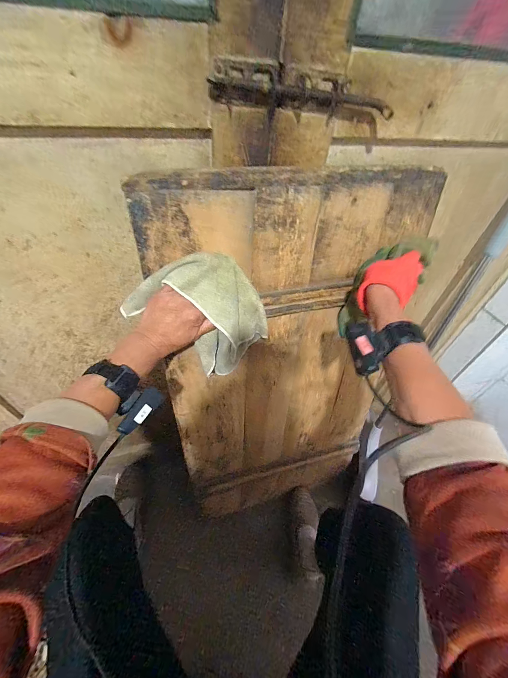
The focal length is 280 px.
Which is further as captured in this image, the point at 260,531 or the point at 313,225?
the point at 260,531

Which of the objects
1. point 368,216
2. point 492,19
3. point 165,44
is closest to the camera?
point 165,44

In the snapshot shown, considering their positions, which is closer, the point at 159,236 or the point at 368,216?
the point at 159,236

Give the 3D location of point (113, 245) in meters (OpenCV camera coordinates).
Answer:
(-0.222, -0.146, 0.434)

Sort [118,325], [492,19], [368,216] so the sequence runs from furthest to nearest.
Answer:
[492,19] → [118,325] → [368,216]

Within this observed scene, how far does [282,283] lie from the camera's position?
0.481 m

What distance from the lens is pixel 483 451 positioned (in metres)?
0.256

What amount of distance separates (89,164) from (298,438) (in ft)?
2.398

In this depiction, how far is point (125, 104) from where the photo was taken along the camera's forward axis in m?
0.314

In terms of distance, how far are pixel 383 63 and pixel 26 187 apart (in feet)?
1.581

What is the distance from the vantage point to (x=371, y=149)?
1.417 ft

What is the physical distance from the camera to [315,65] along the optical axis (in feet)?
1.073

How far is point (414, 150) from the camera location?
0.449m

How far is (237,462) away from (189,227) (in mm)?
611

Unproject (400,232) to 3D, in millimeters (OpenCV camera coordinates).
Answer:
(267, -193, 501)

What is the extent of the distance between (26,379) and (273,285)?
55.8 cm

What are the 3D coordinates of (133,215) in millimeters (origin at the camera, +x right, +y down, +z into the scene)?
(-159, -161, 361)

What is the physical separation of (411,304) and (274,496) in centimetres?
70.8

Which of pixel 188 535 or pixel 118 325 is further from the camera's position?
pixel 188 535

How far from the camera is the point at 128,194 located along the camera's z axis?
1.135 feet

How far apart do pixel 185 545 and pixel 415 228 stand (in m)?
0.984

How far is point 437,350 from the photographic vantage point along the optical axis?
92.0 cm

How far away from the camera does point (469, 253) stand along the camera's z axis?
2.167 ft
